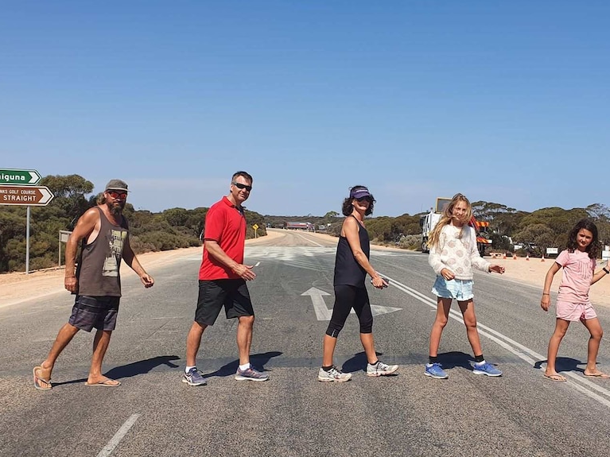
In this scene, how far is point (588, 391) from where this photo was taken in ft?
18.9

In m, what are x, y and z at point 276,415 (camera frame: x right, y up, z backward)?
(-0.23, -1.52, -4.87)

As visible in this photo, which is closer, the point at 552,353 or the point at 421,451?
the point at 421,451

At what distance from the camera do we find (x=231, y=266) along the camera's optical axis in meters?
5.57

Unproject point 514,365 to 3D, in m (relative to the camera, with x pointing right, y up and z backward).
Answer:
(2.35, -1.54, -6.79)

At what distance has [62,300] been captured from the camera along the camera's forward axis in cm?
1264

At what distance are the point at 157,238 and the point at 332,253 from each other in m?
15.0

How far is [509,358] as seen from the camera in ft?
23.5

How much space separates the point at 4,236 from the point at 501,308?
21713mm

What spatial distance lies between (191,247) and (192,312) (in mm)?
40207

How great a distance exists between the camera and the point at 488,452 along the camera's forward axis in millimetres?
4113

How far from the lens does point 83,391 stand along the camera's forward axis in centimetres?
555

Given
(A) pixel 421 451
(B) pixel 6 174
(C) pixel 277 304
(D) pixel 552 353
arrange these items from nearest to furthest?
(A) pixel 421 451, (D) pixel 552 353, (C) pixel 277 304, (B) pixel 6 174

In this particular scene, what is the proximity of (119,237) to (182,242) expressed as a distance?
144 ft

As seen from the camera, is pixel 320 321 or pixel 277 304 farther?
pixel 277 304

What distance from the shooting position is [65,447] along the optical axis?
13.6 feet

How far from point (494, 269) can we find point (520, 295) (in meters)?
9.61

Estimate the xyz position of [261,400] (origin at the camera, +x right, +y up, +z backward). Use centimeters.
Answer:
(-39, -151, -530)

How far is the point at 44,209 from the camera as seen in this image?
34.1 metres

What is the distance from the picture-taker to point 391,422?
15.5 feet

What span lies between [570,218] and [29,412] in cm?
5789

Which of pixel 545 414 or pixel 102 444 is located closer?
pixel 102 444

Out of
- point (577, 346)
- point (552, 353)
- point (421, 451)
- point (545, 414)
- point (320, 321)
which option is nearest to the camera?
point (421, 451)
